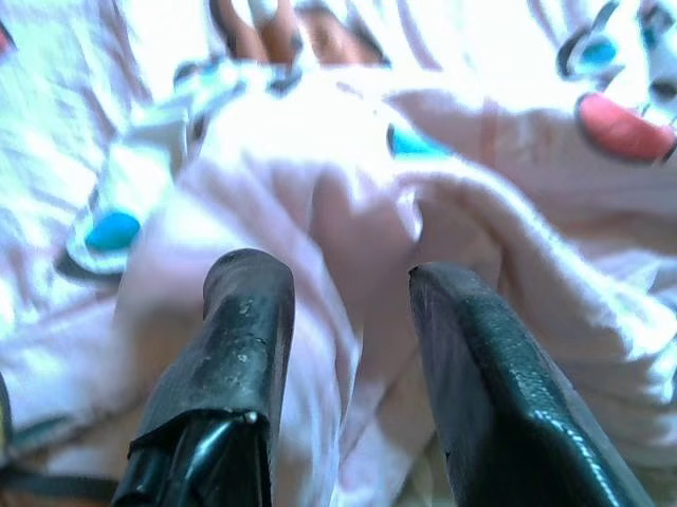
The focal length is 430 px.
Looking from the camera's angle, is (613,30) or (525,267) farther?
(613,30)

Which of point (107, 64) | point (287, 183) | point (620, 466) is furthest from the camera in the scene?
point (107, 64)

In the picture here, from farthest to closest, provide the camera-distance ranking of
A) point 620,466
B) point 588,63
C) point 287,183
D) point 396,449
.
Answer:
point 588,63 → point 396,449 → point 287,183 → point 620,466

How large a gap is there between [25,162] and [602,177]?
0.358 meters

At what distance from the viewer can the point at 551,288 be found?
0.580 feet

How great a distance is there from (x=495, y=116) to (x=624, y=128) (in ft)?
0.244

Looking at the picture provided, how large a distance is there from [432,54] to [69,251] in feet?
0.960

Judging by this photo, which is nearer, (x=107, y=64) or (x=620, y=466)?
(x=620, y=466)

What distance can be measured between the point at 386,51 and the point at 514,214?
219mm

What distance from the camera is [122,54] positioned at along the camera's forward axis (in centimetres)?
28.8

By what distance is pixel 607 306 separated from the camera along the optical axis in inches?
7.14

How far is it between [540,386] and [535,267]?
0.129 metres

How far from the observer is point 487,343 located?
0.063 meters

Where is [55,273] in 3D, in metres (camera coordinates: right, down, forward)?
(-0.145, 0.013, 0.222)

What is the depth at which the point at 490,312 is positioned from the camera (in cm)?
6.9

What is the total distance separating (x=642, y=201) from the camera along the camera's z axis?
26.3 centimetres

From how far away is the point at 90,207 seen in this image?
241mm

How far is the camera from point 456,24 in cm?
35.1

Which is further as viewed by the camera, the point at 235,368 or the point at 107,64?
the point at 107,64

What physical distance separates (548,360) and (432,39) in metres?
0.341

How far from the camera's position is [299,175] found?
150 mm

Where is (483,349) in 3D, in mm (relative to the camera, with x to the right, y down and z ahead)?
(23, 15, 63)

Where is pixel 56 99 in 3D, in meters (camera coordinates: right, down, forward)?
(-0.183, -0.099, 0.282)
